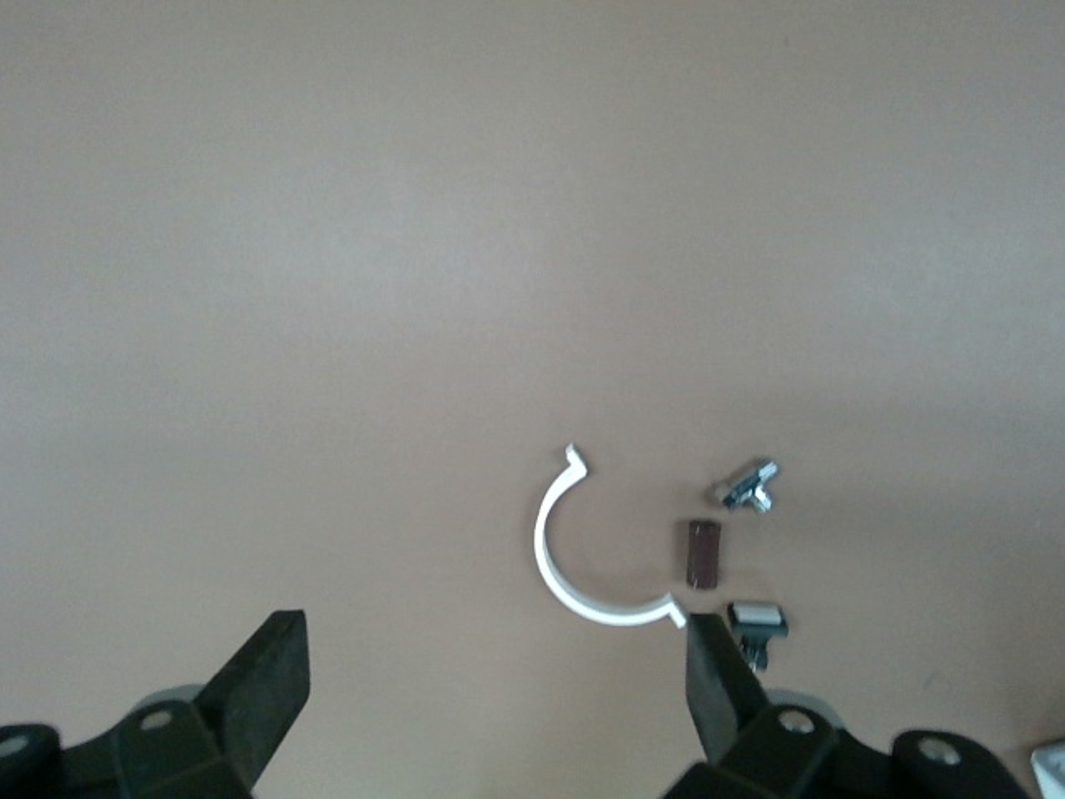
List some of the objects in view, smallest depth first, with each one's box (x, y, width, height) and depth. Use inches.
1. dark brown cylinder: [687, 519, 35, 70]; 23.5 in
2. white curved plastic piece: [534, 444, 153, 185]; 24.4 in

